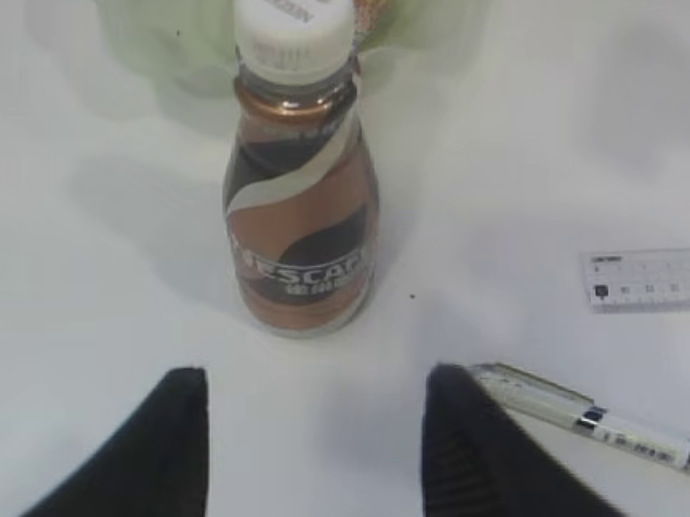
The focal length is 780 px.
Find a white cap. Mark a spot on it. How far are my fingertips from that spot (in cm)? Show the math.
Where the fingertips would meet: at (317, 423), depth ≈ 12.0 cm
White cap: at (295, 5), depth ≈ 20.4 cm
Forward = object depth - fingertip depth = 20.4 - 12.0 = 8.4 cm
Right of the fingertips ≈ -0.4 cm
Down from the fingertips ≈ -8.6 cm
Distance = sqrt(forward^2 + right^2 + down^2) = sqrt(8.4^2 + (-0.4)^2 + (-8.6)^2) = 12.0 cm
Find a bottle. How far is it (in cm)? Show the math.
Location: (298, 189)
Edge pixels: (234, 148), (367, 148)
Apparent span = 367 - 234 = 133 px
Physical span ≈ 4.3 cm
Depth = focal length * physical span / apparent span = 780 * 4.3 / 133 = 25.2 cm
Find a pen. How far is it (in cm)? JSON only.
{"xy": [516, 389], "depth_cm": 31.0}
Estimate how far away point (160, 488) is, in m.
0.09
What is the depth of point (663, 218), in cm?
36.0
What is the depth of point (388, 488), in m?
0.30
